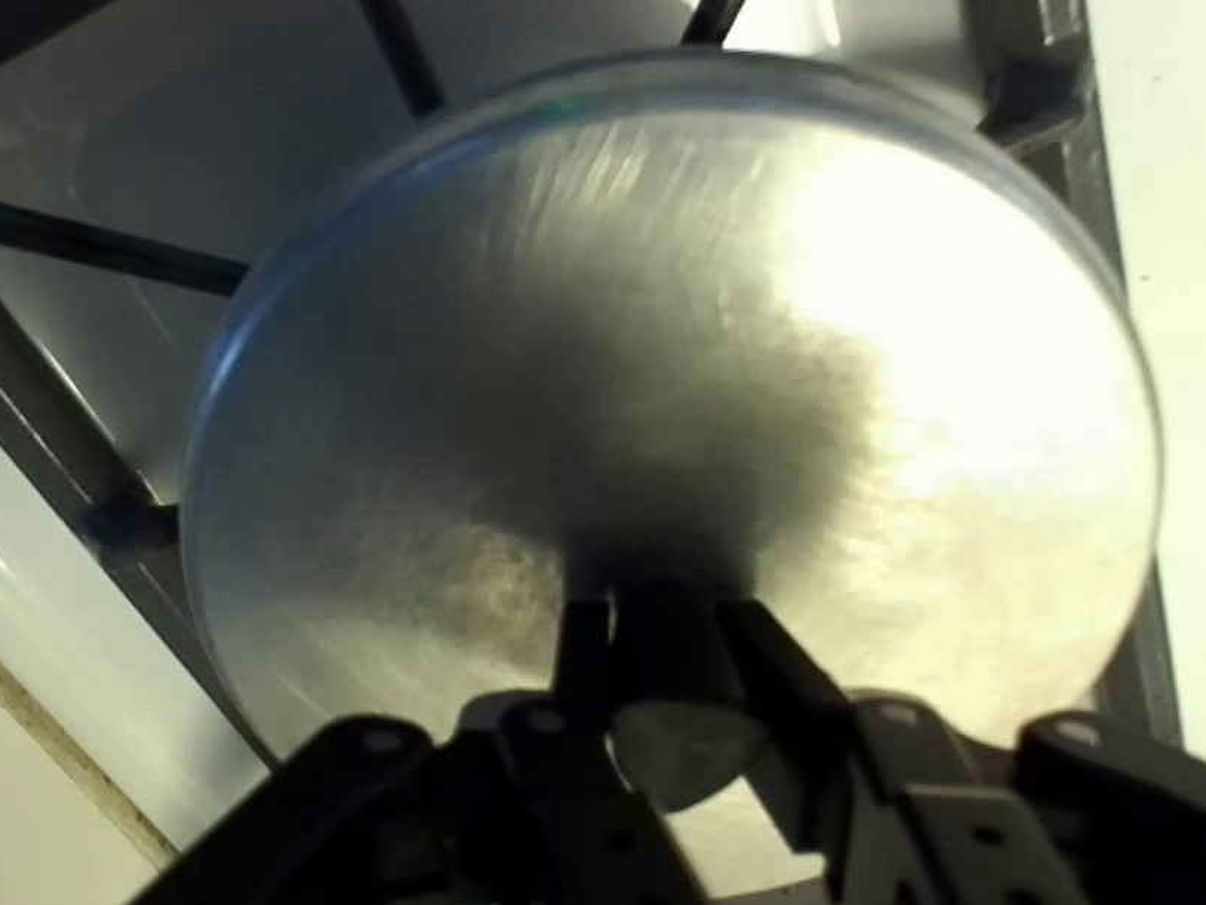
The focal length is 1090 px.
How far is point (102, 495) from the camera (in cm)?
28.2
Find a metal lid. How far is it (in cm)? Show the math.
Location: (408, 443)
Edges: (193, 407), (1152, 389)
Apparent span = sqrt((1152 - 193)**2 + (407 - 389)**2) = 959 px
Physical span ~ 13.4 cm
Distance from the camera = focal length * physical span / apparent span = 1090 * 13.4 / 959 = 15.2 cm
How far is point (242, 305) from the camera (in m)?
0.151
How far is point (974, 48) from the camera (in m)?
0.239
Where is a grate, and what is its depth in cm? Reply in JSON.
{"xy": [111, 249], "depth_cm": 22.0}
